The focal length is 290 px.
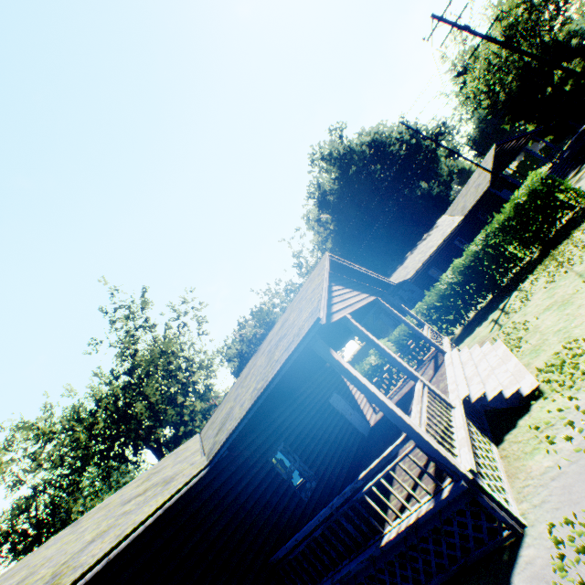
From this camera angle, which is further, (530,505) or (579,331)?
(579,331)

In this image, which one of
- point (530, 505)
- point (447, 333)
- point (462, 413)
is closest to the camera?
point (530, 505)

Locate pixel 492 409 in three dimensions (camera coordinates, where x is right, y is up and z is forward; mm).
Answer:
(5388, -3169, 7891)

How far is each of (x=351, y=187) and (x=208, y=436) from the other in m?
43.3

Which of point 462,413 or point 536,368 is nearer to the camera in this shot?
point 462,413

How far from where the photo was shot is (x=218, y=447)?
247 inches

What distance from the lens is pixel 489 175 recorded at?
27.2 meters

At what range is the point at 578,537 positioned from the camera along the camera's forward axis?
3.80 meters

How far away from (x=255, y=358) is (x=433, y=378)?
260 inches

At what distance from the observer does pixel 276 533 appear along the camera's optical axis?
7.38 m

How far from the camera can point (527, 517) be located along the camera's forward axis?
4641 mm

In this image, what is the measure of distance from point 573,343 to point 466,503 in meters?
4.93

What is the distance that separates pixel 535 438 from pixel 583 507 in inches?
75.0

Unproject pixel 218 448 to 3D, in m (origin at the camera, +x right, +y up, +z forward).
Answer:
(-1.57, -3.32, 6.24)

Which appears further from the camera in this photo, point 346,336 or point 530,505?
point 346,336

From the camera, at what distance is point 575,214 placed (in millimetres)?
14742

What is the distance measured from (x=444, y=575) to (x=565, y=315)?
7322 millimetres

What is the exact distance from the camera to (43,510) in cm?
4300

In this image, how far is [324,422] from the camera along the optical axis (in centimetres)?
1195

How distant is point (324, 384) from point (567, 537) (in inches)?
422

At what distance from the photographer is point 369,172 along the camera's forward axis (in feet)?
154

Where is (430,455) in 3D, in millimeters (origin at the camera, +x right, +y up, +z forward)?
(2358, -2778, 4980)

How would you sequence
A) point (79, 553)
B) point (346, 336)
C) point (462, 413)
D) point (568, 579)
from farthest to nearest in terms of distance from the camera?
point (346, 336) > point (462, 413) > point (79, 553) > point (568, 579)
